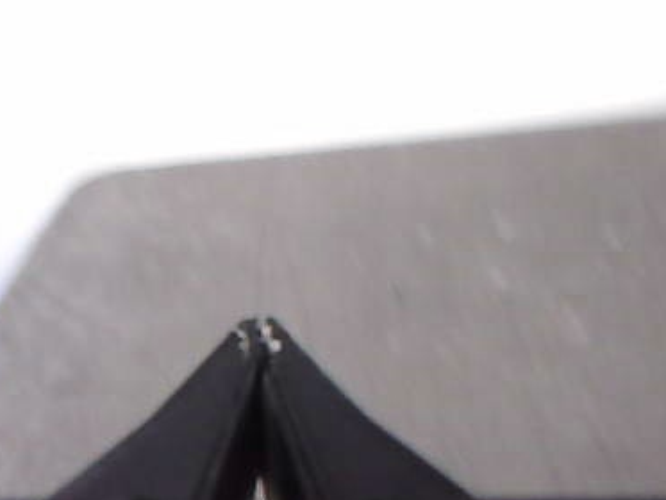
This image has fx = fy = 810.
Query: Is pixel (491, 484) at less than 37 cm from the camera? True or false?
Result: false
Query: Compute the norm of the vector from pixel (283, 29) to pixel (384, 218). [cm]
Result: ~22.5 cm
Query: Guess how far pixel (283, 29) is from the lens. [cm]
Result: ~78.7 cm
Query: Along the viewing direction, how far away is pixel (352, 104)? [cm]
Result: ~83.3 cm
